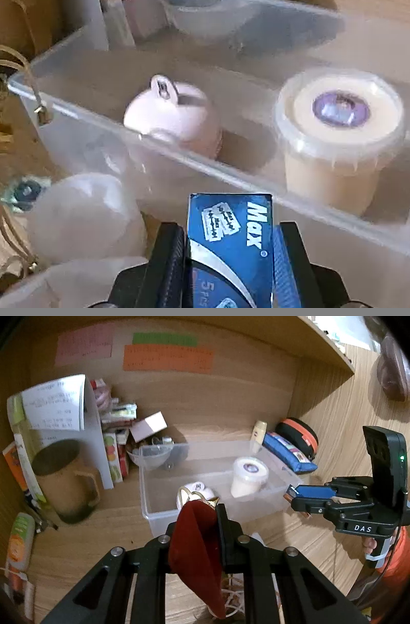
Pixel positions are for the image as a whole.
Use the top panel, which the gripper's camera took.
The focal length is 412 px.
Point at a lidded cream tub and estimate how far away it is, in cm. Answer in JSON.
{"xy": [336, 132], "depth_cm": 18.8}
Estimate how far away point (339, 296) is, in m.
0.087
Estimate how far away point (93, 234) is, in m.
0.199
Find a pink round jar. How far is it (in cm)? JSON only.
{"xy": [174, 116], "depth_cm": 24.2}
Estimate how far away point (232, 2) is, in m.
0.298
